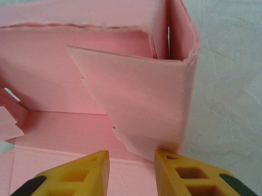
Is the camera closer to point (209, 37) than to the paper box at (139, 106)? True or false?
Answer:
false
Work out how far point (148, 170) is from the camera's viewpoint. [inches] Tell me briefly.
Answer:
The distance from the camera to point (148, 170) is 5.1 in.
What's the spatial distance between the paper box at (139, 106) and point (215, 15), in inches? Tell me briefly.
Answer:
The straight-line distance between the paper box at (139, 106) and point (215, 15) is 5.2 in.
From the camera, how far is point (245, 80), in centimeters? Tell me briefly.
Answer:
Measured from the camera, point (245, 80) is 12.8 cm away.
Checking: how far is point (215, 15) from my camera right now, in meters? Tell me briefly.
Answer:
From where the picture was taken, point (215, 15) is about 0.147 m away.
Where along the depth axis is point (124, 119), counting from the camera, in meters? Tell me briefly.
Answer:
Point (124, 119) is at a depth of 0.084 m.
